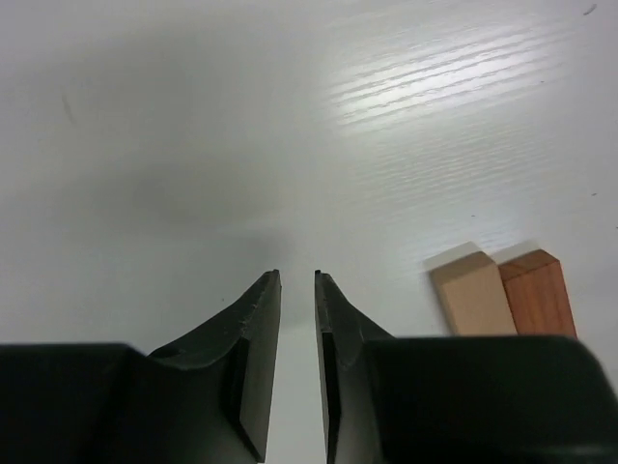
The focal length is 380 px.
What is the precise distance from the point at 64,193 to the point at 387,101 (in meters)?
0.158

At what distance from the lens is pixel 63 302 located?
19.9cm

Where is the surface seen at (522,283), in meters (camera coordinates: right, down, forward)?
(0.106, 0.026, 0.189)

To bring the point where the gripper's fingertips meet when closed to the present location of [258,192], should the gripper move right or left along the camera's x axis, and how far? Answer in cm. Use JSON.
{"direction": "left", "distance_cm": 1.9}

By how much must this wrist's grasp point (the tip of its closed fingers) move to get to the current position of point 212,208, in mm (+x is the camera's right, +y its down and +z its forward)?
(-42, -30, 35)

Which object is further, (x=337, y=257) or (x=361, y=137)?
(x=337, y=257)

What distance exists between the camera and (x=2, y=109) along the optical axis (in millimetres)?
166

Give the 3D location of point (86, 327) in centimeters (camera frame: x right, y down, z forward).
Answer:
(-12.4, 5.2, 20.5)

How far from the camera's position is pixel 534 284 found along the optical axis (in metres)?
0.190

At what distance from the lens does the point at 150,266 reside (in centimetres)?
19.4

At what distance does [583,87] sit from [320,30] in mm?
123

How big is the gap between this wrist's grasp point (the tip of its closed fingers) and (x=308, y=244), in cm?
4.5

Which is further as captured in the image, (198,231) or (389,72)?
(198,231)

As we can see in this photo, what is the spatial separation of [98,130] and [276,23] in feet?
0.303

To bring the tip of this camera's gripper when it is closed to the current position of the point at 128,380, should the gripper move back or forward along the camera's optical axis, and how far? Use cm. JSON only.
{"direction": "back", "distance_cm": 10.8}

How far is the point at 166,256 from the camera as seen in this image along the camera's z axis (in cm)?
19.2

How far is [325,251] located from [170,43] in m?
0.118

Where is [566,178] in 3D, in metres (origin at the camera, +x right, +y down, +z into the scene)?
(0.125, -0.027, 0.185)

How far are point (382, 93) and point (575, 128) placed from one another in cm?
9.4

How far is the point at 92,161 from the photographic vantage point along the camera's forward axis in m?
0.175

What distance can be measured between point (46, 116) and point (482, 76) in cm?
19.5

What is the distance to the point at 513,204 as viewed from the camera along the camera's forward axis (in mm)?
189

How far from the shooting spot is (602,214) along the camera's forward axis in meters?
0.192

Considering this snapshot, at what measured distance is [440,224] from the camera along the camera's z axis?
192 millimetres

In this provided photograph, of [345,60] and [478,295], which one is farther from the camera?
[478,295]
